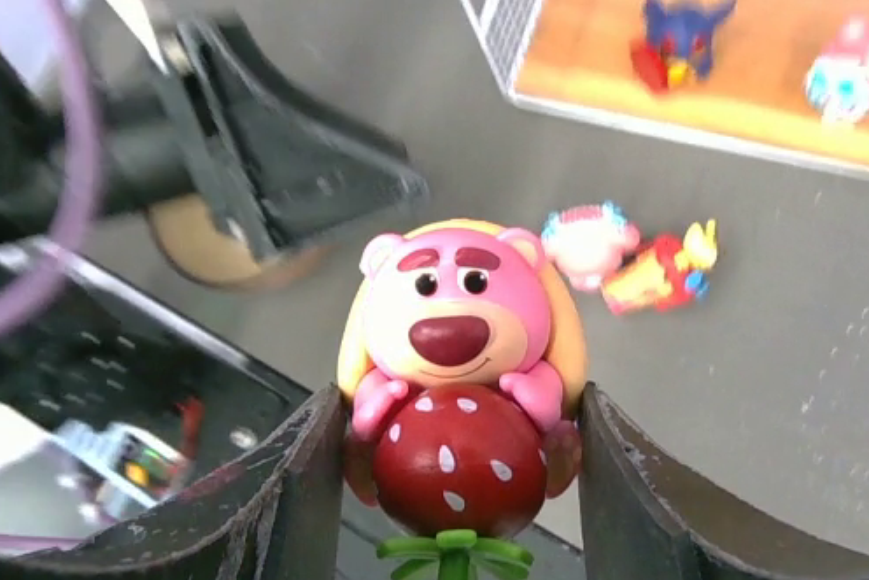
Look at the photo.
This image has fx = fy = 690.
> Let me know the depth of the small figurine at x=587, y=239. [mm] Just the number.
383
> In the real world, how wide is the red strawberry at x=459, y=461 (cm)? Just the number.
3.0
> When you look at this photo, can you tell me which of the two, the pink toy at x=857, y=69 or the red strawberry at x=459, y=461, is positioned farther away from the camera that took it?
pink toy
